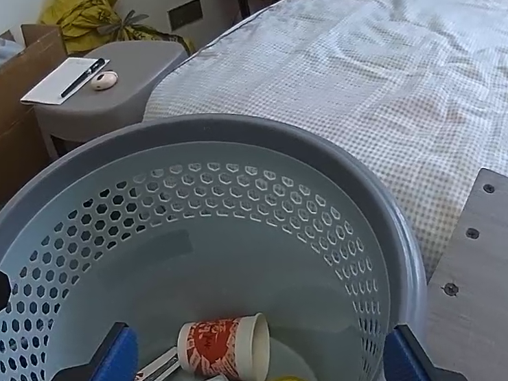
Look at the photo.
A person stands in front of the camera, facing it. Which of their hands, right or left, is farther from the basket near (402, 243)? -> right
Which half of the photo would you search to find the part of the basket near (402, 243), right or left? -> right
